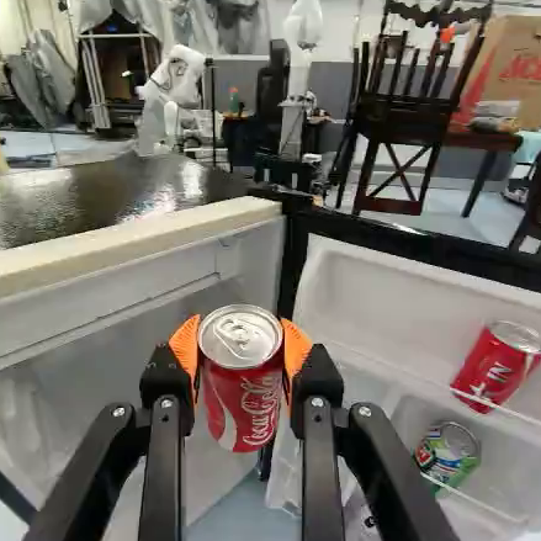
> Give me a length estimate for the red-and-silver soda can seen at column 508, row 350.
A. 182 mm
B. 90 mm
B.
> Tell me how far into the scene the red-and-silver soda can seen at column 508, row 350 sits, measured from the camera.
A. 158 mm
B. 550 mm
C. 295 mm
D. 1026 mm
C.
